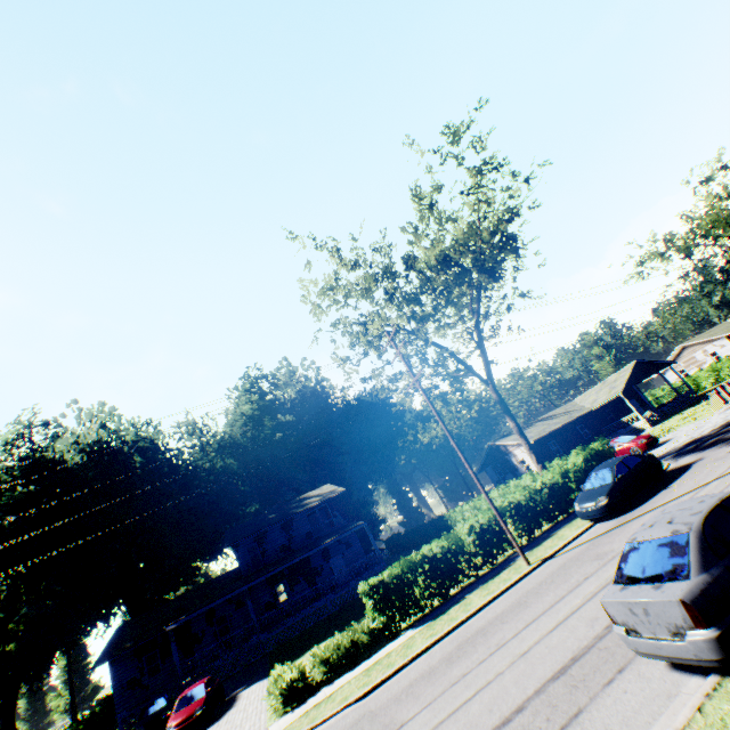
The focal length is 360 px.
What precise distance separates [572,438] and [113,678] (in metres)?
46.1

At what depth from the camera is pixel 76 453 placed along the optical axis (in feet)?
135

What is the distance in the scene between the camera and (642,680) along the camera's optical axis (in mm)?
5727

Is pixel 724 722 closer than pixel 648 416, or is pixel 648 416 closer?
pixel 724 722

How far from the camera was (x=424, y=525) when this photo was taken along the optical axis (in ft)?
154

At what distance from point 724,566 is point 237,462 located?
61000 mm

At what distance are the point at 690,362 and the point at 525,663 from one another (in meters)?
68.2

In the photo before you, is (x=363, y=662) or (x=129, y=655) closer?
(x=363, y=662)

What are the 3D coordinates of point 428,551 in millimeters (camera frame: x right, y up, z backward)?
(2881, -8486, -16609)

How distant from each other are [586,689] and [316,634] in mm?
24965

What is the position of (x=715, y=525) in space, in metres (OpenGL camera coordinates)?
(5.55, -2.54, -5.78)

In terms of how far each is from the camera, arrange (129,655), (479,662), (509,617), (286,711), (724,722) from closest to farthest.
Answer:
(724,722) < (479,662) < (509,617) < (286,711) < (129,655)

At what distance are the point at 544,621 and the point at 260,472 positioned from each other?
5503cm

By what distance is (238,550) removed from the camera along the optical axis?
1248 inches

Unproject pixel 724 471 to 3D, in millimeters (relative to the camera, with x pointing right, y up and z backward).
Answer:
(12771, -3785, -12953)

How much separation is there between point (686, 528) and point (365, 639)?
1304 cm

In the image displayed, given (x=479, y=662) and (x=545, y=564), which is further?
(x=545, y=564)

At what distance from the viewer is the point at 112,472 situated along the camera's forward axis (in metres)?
43.2

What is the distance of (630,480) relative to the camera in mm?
15555

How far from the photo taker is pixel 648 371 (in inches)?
1662

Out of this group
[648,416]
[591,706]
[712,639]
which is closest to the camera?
[712,639]

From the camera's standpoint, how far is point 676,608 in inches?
199

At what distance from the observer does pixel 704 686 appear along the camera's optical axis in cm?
488
